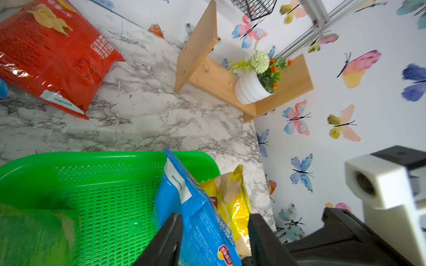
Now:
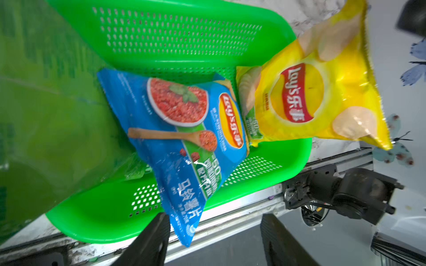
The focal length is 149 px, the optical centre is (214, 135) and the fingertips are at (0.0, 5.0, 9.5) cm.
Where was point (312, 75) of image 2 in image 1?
[221, 209]
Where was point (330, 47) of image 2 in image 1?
[228, 195]
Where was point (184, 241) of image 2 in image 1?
out of view
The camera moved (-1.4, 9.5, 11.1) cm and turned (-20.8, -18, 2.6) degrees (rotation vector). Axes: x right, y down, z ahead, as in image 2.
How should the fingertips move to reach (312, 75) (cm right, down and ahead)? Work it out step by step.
In image 1: (221, 209)
Lens distortion: small, but non-square pixels can throw off triangulation
Depth by eye ≈ 18.9 cm
Right of the camera ≈ 12.4 cm
Down from the camera ≈ -7.1 cm
Offset = (right, down, depth) − fingertips = (12.4, -7.1, 18.9) − (0.0, 5.0, 9.5) = (12.4, -12.1, 9.4) cm
Between the fingers? no
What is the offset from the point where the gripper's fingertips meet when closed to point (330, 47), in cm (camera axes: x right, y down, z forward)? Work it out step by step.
In image 1: (228, 195)
Lens distortion: small, but non-square pixels can throw off triangulation
Depth by eye ≈ 17.4 cm
Right of the camera ≈ 13.4 cm
Down from the camera ≈ -9.6 cm
Offset = (right, down, depth) − fingertips = (13.4, -9.6, 17.4) − (0.0, 5.0, 9.5) = (13.4, -14.6, 7.9) cm
Between the fingers? no
